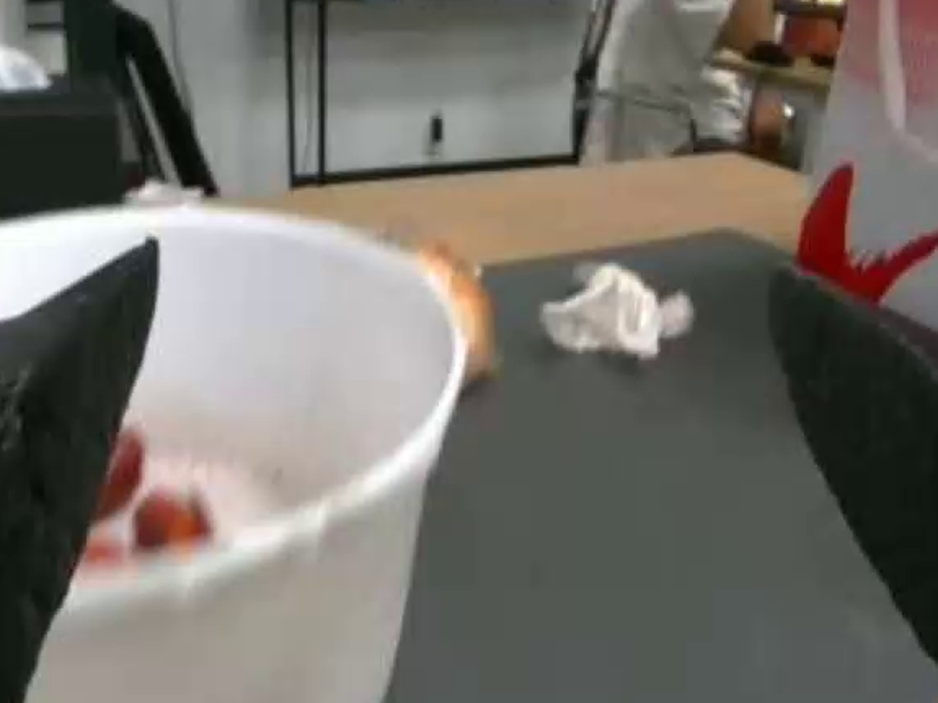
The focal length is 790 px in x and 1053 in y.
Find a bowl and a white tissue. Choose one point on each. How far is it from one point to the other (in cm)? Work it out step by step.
Bowl: pixel (217, 669), depth ≈ 18.4 cm
White tissue: pixel (614, 315), depth ≈ 46.8 cm
Offset in the image plane ≈ 17.8 cm
Depth offset = 46.8 − 18.4 = 28.4 cm
Distance = √(offset in the image plane² + depth offset²) = √(17.8² + 28.4²) = 33.5 cm
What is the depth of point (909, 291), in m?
0.500
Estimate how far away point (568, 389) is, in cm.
42.2
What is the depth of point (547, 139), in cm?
346.1
